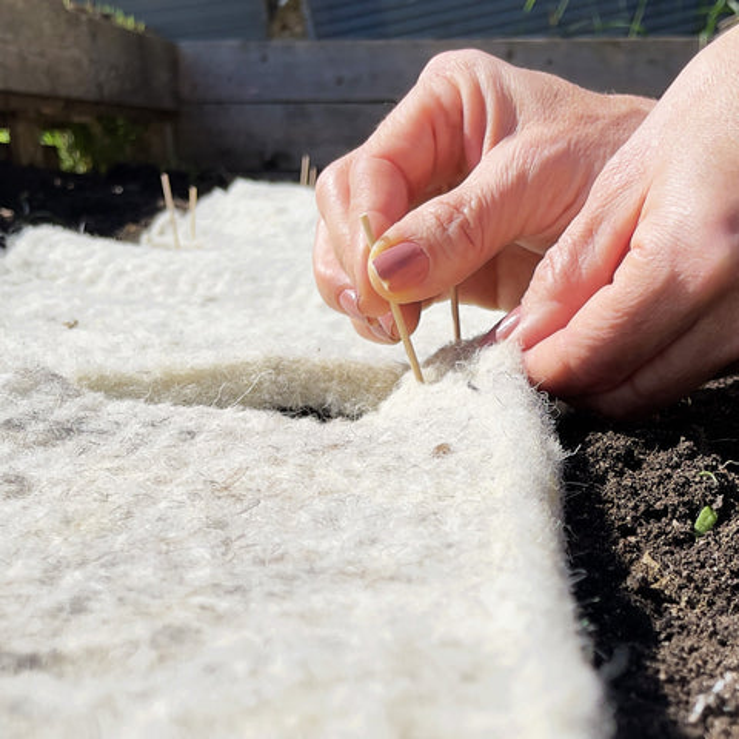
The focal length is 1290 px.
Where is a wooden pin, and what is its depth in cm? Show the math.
Pixel: (396, 313)
Opposite edges: (362, 216), (421, 382)
Apparent size = sqrt((421 - 362)**2 + (382 - 216)**2) = 176 px
Real size ~ 6.3 cm
Distance = focal length * real size / apparent size = 1290 * 6.3 / 176 = 46.2 cm
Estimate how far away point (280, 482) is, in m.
0.395
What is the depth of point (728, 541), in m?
0.380
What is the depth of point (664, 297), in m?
0.414
